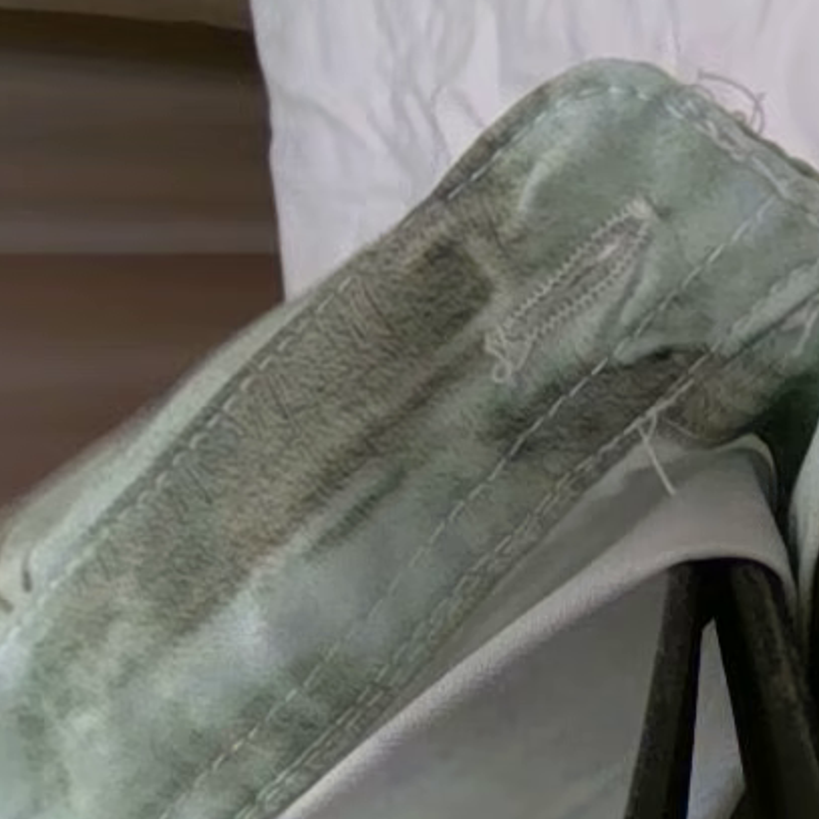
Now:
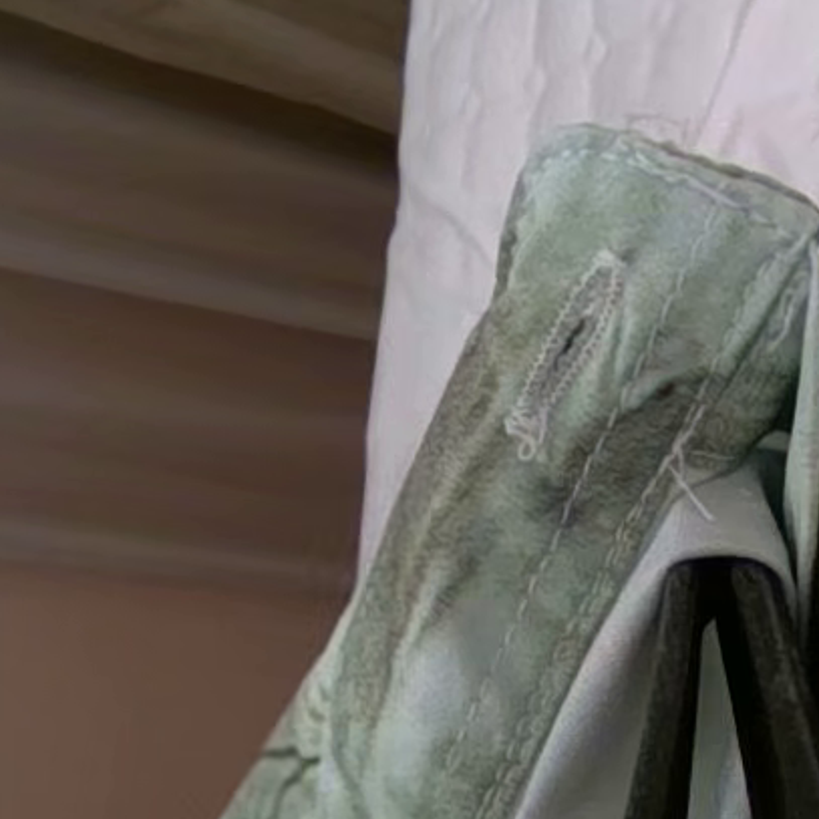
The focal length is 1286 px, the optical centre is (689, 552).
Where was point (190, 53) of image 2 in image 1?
out of view
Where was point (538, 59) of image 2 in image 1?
out of view
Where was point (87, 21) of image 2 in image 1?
out of view
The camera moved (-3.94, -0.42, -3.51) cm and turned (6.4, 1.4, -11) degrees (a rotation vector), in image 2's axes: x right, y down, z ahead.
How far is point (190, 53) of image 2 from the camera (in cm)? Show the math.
In image 1: out of view, so can't triangulate
Depth ≈ 128.0 cm
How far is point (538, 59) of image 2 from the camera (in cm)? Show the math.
In image 1: out of view, so can't triangulate
Depth ≈ 73.1 cm
